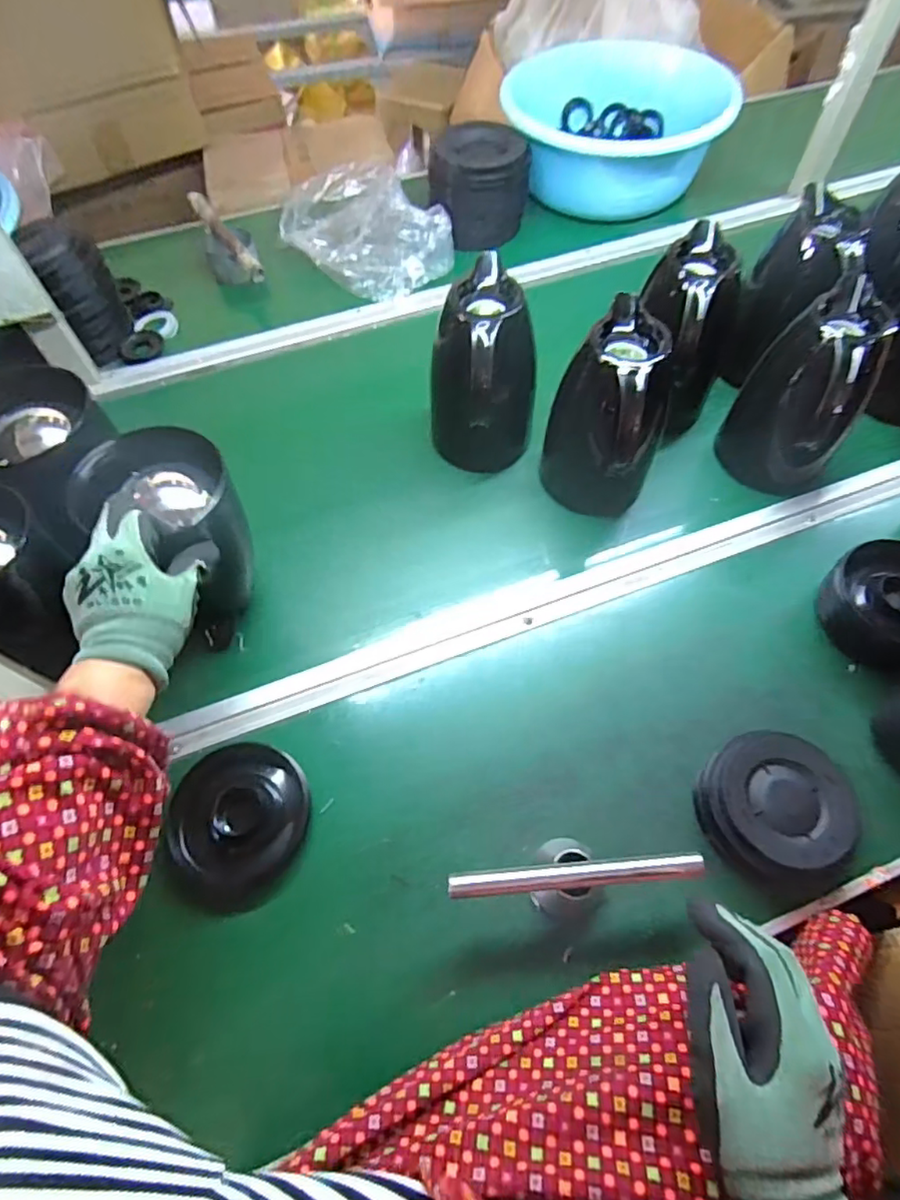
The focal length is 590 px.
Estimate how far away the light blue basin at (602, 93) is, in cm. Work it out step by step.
Opposite edges: (500, 104), (743, 104)
True size ≈ 41.8 cm
Size in the image = 743 - 500 = 243 px
Distance from the camera = focal length * true size / size in the image = 590 * 41.8 / 243 = 101.5 cm
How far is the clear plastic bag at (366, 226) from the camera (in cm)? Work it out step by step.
Opposite edges: (279, 236), (452, 236)
True size ≈ 27.6 cm
Size in the image = 452 - 279 = 173 px
Distance from the camera = focal length * true size / size in the image = 590 * 27.6 / 173 = 94.1 cm
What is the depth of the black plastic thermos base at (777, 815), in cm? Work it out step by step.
Opposite edges: (693, 805), (858, 805)
True size ≈ 14.6 cm
Size in the image = 858 - 693 = 165 px
Distance from the camera = focal length * true size / size in the image = 590 * 14.6 / 165 = 52.2 cm
